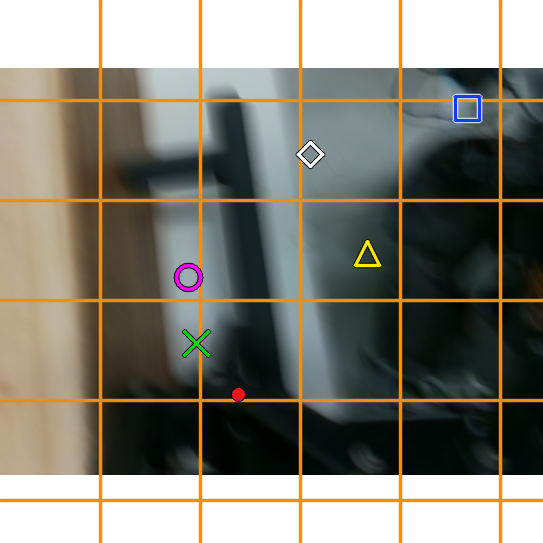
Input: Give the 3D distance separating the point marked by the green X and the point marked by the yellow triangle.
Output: It's about 0.478 m.
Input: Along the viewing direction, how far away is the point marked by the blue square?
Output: It's roughly 0.723 m from the lens.
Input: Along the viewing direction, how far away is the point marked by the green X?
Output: That's 0.263 m.
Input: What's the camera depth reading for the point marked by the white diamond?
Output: That's 0.731 m.
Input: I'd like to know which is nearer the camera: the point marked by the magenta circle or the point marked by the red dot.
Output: The point marked by the red dot is nearer the lens.
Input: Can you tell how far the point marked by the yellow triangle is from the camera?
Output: About 0.706 m.
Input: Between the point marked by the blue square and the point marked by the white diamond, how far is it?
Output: roughly 0.227 m
